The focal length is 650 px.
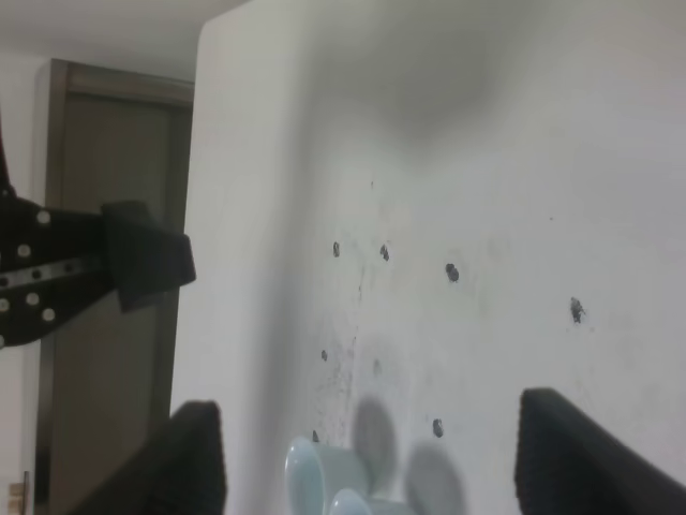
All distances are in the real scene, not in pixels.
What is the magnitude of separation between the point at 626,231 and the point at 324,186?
0.260 m

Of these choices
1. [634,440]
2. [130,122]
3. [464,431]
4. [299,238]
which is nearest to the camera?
[634,440]

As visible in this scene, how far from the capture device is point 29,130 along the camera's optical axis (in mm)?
958

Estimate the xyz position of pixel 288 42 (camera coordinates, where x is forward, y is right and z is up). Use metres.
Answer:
(0.540, -0.047, 0.178)

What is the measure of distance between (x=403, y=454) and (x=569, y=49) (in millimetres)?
232

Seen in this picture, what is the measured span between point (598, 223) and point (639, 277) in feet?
0.091

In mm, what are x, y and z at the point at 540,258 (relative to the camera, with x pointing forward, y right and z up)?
(289, 86, 1)

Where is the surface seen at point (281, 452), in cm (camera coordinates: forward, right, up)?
(53.0, -5.2, -15.6)

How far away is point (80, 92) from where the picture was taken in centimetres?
98.6

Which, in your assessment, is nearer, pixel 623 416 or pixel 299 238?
pixel 623 416

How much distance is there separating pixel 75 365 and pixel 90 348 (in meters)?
0.036

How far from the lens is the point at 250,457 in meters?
0.591

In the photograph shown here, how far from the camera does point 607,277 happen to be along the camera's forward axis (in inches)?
10.19

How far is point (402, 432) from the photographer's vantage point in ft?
1.245

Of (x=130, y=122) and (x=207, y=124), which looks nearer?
(x=207, y=124)

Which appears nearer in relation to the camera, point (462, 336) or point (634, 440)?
point (634, 440)

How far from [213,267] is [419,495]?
410 mm

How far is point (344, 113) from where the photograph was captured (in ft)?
1.476

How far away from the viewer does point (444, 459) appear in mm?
346

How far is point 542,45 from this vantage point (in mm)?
290

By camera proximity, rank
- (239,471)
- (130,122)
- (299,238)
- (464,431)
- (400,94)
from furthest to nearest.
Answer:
(130,122) → (239,471) → (299,238) → (400,94) → (464,431)

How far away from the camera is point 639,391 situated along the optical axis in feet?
0.805

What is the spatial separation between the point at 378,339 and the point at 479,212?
117 millimetres
